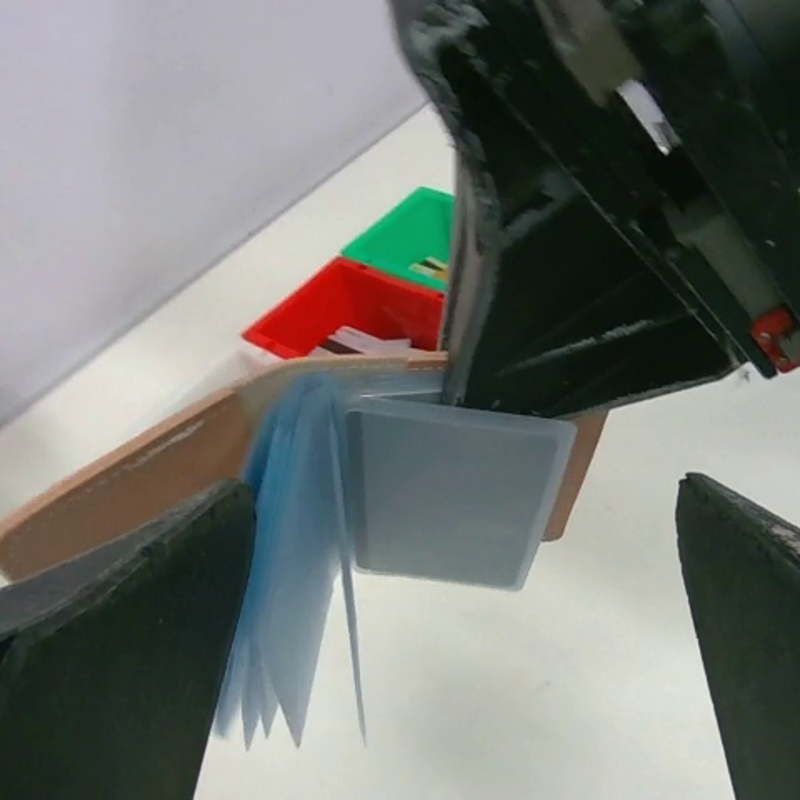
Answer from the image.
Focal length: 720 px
Does the end effector have to travel left to line up with the tan leather at pixel [135, 484]? Write 1 for yes and 0 for no.
1
